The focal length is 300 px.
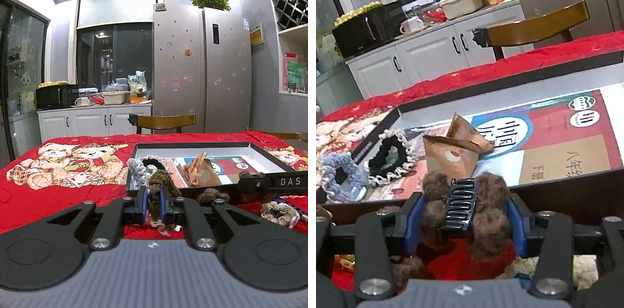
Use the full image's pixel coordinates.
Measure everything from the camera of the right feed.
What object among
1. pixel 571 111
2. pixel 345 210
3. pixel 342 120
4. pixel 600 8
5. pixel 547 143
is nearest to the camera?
pixel 345 210

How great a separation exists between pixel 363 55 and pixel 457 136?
199.9cm

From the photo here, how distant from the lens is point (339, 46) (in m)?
2.043

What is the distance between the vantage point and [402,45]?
1.898m

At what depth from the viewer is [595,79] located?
329 millimetres

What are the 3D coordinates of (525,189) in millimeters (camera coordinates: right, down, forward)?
(33, 21, 175)

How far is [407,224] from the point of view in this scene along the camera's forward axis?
102mm

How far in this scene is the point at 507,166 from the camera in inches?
10.57

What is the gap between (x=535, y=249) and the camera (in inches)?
3.72

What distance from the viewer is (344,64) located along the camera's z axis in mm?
2186

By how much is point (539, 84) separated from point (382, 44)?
1868 millimetres

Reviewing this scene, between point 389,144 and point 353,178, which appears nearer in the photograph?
point 353,178

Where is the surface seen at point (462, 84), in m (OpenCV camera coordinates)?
(-0.013, -0.126, 0.540)

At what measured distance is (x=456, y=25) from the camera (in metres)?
1.744

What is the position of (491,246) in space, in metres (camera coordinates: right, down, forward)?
(0.009, 0.039, 0.122)

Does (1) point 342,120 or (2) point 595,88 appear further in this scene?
(1) point 342,120

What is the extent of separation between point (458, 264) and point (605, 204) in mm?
99

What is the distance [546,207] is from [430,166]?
0.364 feet

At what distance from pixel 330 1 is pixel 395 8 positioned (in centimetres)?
65.3

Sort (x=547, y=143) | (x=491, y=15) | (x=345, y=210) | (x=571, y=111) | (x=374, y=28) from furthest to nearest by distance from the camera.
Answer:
(x=374, y=28)
(x=491, y=15)
(x=571, y=111)
(x=547, y=143)
(x=345, y=210)

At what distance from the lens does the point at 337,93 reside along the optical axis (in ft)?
7.016

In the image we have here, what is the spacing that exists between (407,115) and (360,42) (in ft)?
6.044

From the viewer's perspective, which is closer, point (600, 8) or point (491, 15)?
point (600, 8)
